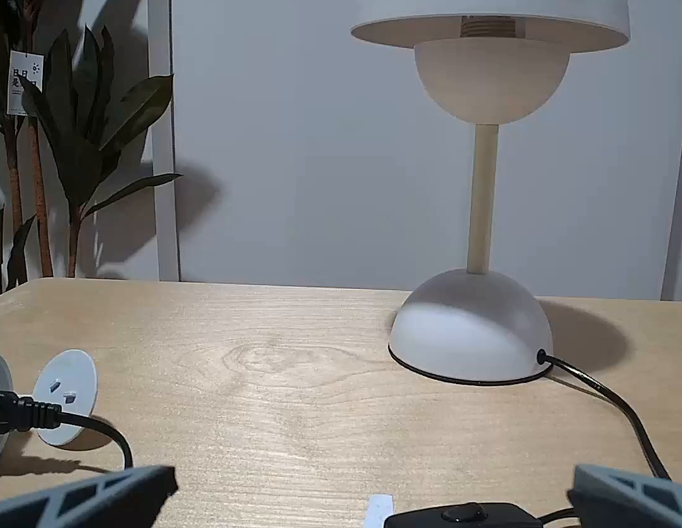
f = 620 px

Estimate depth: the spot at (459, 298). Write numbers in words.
forty centimetres
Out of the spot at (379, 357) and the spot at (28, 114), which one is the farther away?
the spot at (28, 114)
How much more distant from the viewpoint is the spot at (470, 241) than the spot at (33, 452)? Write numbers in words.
twelve centimetres
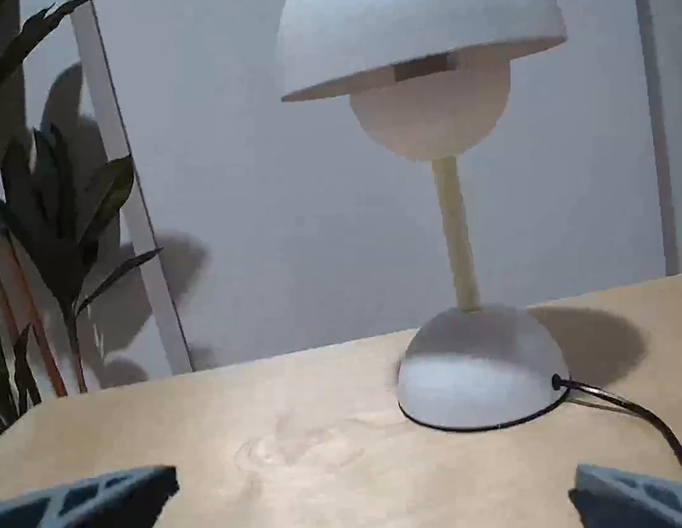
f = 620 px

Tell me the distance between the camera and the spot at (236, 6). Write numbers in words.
one hundred fifty-seven centimetres
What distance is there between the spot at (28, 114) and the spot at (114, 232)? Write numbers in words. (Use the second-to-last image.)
thirty-seven centimetres
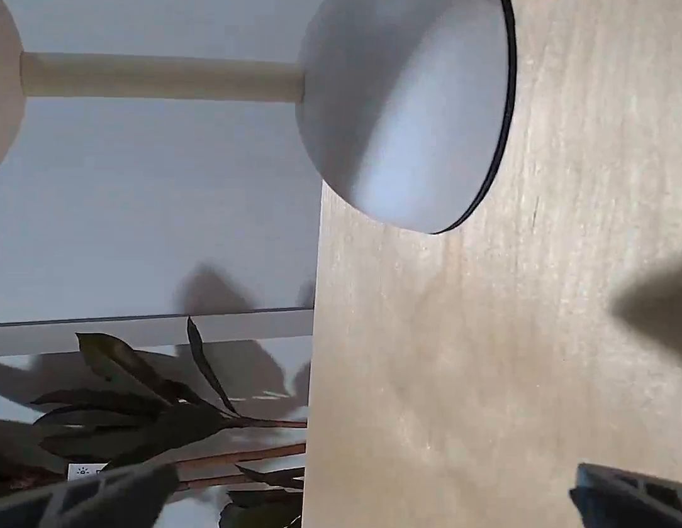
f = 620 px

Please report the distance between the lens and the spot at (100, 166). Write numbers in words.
one hundred forty-two centimetres
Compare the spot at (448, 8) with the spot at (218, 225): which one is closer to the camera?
the spot at (448, 8)
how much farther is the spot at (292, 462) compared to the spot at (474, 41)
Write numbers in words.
one hundred nineteen centimetres
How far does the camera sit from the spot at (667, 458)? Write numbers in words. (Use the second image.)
twenty-nine centimetres
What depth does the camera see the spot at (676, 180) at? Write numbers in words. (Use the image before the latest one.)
one hundred seventy-two centimetres
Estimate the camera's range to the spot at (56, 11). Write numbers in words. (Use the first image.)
one hundred thirty-six centimetres
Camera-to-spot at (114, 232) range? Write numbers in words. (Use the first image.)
one hundred fifty-three centimetres
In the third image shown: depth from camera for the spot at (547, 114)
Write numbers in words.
nineteen centimetres
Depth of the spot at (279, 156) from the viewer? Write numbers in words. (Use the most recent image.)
one hundred fifty-four centimetres
